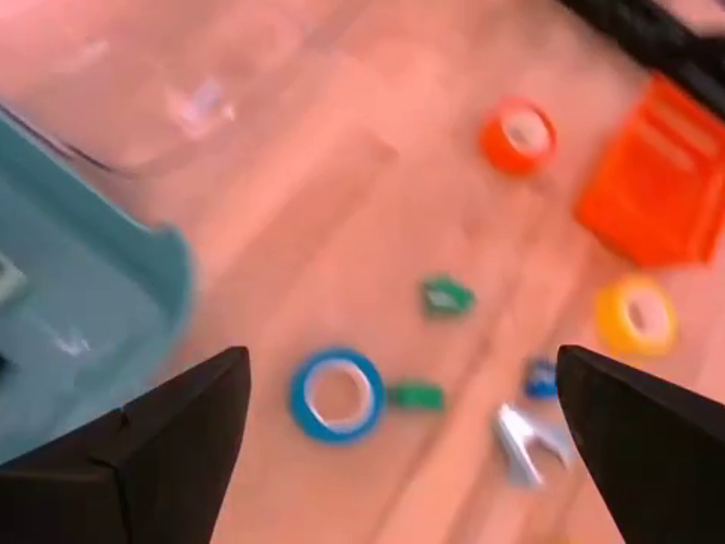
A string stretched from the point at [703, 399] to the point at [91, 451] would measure 0.090 m.
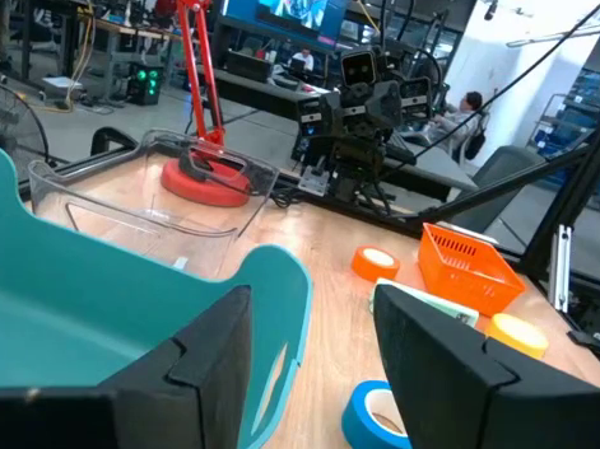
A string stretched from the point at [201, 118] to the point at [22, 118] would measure 1.739 m.
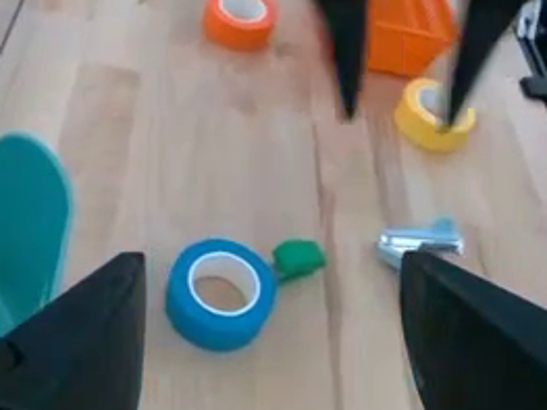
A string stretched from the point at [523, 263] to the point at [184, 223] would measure 0.246 m.
